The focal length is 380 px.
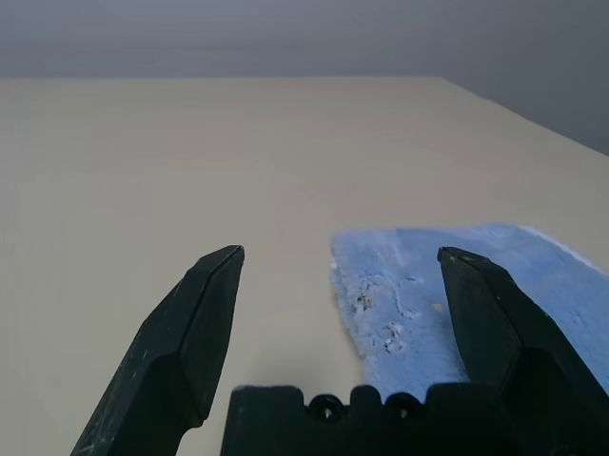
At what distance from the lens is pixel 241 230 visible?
0.938 feet

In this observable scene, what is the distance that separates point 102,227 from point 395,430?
0.284 metres

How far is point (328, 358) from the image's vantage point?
184 millimetres

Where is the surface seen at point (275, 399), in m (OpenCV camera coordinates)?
(-0.004, 0.030, 0.066)

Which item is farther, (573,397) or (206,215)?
(206,215)

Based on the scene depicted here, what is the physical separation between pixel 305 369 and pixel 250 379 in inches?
1.04

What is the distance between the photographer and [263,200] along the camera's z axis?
327mm

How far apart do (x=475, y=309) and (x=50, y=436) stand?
165 mm

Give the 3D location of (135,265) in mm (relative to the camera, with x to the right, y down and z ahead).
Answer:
(-107, 25, 246)

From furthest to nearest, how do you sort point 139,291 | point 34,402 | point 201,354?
point 139,291 > point 34,402 > point 201,354

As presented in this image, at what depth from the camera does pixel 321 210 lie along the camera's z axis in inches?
12.42

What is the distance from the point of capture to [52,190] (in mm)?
341

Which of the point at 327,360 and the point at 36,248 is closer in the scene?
the point at 327,360

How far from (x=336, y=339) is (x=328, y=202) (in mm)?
155

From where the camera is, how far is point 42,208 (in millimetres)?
312

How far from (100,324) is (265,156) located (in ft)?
0.862

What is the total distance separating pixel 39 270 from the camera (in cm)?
24.0

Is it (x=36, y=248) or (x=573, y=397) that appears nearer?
(x=573, y=397)

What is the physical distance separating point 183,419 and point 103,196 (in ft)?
0.983

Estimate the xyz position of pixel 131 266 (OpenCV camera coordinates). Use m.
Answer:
(-0.109, 0.025, 0.245)

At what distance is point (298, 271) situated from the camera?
0.800 feet

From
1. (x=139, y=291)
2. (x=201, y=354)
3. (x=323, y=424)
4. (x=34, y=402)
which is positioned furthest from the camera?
(x=139, y=291)

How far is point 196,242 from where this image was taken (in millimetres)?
270
